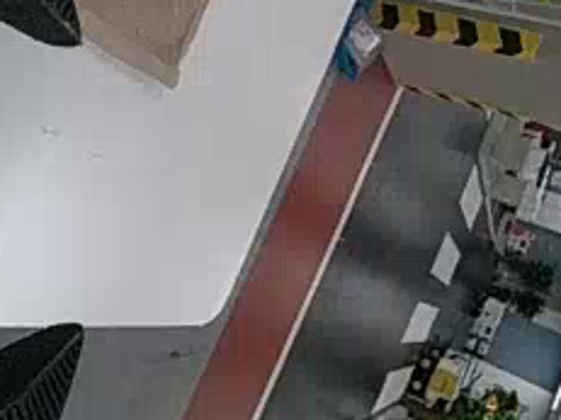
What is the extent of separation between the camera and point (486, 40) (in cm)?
222.5

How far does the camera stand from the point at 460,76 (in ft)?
8.844

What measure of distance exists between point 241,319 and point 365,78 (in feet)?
4.643

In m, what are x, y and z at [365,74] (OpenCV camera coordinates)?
(0.460, -0.735, 2.799)

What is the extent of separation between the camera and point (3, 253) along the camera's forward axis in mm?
352

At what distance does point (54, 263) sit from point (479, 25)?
2249 millimetres

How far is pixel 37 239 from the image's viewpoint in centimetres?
37.0

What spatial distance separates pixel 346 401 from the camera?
16.410 ft

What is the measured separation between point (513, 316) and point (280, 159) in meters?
13.890

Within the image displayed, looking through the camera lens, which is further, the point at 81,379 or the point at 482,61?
the point at 482,61

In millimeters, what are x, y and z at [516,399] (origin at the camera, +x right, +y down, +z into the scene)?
(4279, 3431, 9586)

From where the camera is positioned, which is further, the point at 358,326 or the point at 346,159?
the point at 358,326

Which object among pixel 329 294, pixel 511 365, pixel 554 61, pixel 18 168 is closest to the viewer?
pixel 18 168

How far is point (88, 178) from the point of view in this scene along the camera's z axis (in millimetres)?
386

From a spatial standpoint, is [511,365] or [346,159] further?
[511,365]

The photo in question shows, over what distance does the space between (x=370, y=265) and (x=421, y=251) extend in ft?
5.331

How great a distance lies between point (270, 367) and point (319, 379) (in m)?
1.043

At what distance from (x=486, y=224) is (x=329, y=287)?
649.0 centimetres

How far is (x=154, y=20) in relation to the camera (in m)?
0.380

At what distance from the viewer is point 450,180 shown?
568.1 centimetres

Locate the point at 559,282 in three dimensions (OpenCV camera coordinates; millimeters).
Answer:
(6734, 1751, 12569)

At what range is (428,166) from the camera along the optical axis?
4.651 meters

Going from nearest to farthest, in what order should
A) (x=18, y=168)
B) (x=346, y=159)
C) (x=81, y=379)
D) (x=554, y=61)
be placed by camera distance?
1. (x=18, y=168)
2. (x=81, y=379)
3. (x=554, y=61)
4. (x=346, y=159)
